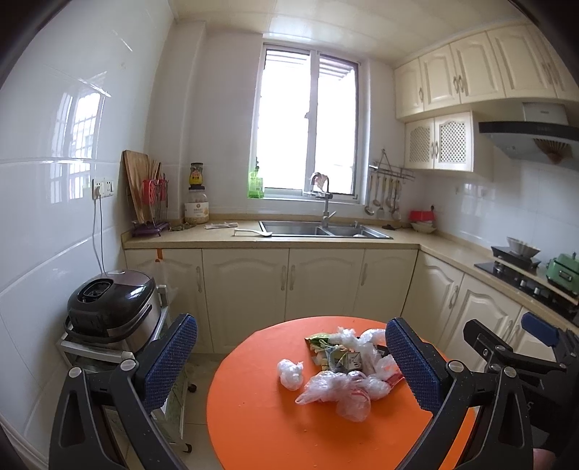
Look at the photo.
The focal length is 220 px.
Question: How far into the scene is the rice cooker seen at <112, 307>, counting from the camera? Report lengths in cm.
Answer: about 57.4cm

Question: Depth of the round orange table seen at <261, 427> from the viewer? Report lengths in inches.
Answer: about 14.4in

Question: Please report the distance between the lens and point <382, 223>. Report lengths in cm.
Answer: about 193.3cm

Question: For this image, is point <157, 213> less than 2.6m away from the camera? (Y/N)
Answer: Y

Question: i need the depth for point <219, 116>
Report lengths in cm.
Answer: about 140.4cm

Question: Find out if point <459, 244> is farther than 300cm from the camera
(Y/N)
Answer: N

